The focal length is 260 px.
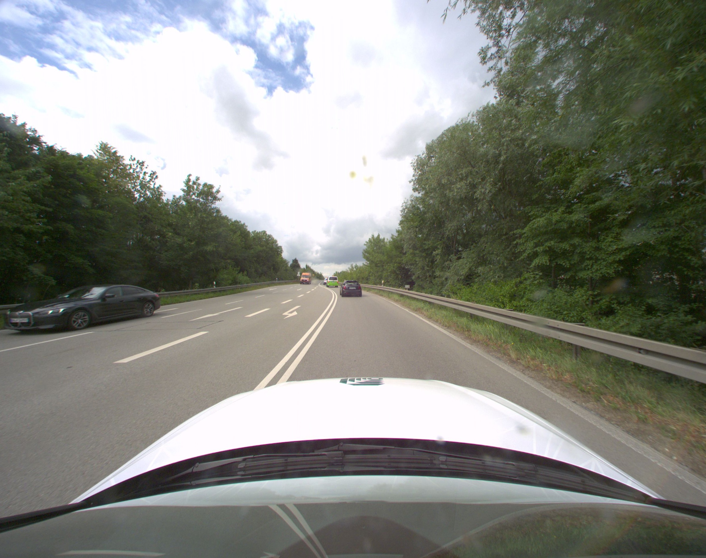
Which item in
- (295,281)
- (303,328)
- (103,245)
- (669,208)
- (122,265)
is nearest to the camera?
(303,328)

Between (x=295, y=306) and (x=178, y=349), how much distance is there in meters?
8.84

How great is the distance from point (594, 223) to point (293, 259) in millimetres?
72378

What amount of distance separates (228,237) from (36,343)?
20.5 metres

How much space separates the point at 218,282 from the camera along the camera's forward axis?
93.2 feet

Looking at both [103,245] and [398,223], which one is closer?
[103,245]

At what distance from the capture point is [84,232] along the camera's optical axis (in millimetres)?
17701

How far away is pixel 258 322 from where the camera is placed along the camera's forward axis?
376 inches

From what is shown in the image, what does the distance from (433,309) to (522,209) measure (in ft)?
22.4

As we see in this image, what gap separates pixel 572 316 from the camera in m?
6.97

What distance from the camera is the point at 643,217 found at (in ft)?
32.6

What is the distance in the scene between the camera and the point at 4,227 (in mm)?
12447

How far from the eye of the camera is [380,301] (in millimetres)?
17067

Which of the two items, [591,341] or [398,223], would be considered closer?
[591,341]

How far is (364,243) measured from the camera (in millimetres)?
42361

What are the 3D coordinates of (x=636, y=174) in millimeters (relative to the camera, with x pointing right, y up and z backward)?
(3808, 1380, -3605)

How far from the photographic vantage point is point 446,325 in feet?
26.4

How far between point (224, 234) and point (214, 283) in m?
5.39

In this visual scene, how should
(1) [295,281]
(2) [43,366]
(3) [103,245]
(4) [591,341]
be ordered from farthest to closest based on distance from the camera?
(1) [295,281], (3) [103,245], (2) [43,366], (4) [591,341]

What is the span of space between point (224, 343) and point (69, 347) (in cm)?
373

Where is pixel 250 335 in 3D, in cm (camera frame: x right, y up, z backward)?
(-291, -156, -716)

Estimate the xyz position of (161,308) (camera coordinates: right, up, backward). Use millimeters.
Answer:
(-9316, -1439, -12520)

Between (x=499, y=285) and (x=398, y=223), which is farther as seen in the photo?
(x=398, y=223)
